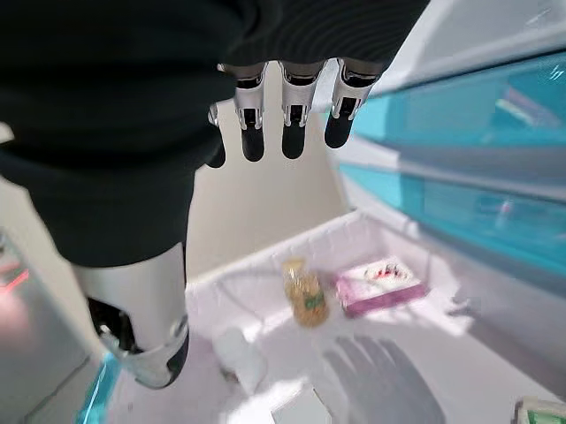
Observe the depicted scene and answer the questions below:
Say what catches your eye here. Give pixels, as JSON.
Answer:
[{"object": "yellow bottle", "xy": [304, 291]}]

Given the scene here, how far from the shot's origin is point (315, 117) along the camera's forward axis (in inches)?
25.68

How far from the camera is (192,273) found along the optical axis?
70.4 centimetres

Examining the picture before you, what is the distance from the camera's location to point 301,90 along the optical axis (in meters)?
0.128

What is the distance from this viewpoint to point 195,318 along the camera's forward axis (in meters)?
0.400

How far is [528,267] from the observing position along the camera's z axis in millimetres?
187

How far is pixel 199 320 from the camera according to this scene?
400 millimetres

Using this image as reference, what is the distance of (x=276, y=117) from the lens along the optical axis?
63.3 cm

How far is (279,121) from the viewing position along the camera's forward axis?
638mm
